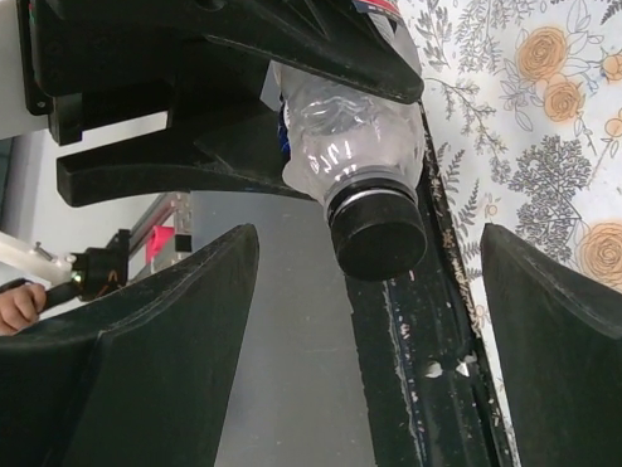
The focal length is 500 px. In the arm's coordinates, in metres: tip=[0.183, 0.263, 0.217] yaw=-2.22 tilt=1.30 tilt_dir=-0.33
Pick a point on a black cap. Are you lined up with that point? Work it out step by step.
Black cap: pixel (378, 228)
Spot straight below the gripper: (369, 234)
Offset right in the image ≈ 0.002 m
Offset up in the image ≈ 0.002 m
Image right, in the arm's axes = (cos(yaw), sin(yaw)) = (cos(-2.22), sin(-2.22)) = (-0.605, -0.797)
Image up, in the arm's axes = (-sin(yaw), cos(yaw)) = (0.797, -0.605)
Move = offset right * image right + offset up * image up = 0.002 * (-0.605, -0.797) + 0.002 * (0.797, -0.605) = (0.000, -0.003) m
Goal = tip + move = (0.183, 0.263) + (0.000, -0.003) = (0.183, 0.260) m
Distance to move = sqrt(0.000^2 + (-0.003)^2) = 0.003 m
Lined up (within 0.02 m)? 0.003 < 0.02, so yes
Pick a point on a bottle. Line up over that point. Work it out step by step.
Bottle: pixel (353, 142)
Spot straight below the gripper: (369, 234)
Offset right in the image ≈ -0.013 m
Offset up in the image ≈ 0.033 m
Image right, in the arm's axes = (cos(yaw), sin(yaw)) = (cos(-2.22), sin(-2.22)) = (-0.605, -0.797)
Image up, in the arm's axes = (-sin(yaw), cos(yaw)) = (0.797, -0.605)
Move = offset right * image right + offset up * image up = -0.013 * (-0.605, -0.797) + 0.033 * (0.797, -0.605) = (0.034, -0.010) m
Goal = tip + move = (0.183, 0.263) + (0.034, -0.010) = (0.217, 0.253) m
Distance to move = sqrt(0.034^2 + (-0.010)^2) = 0.035 m
Lined up before moving (within 0.02 m)? 0.035 >= 0.02, so no
